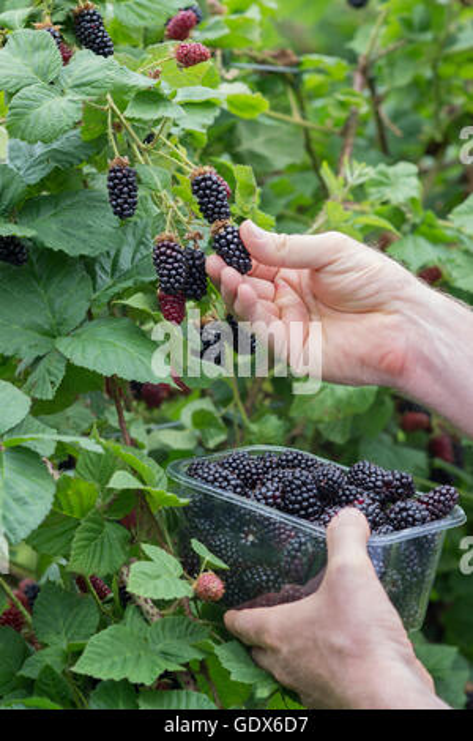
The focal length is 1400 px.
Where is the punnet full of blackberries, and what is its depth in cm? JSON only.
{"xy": [327, 487], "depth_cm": 83.8}
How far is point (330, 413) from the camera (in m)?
1.144
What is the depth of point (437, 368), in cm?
96.0
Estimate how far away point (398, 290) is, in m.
0.945
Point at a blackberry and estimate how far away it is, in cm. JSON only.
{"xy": [122, 188], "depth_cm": 83.4}
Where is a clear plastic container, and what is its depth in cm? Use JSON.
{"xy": [297, 547], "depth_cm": 80.9}
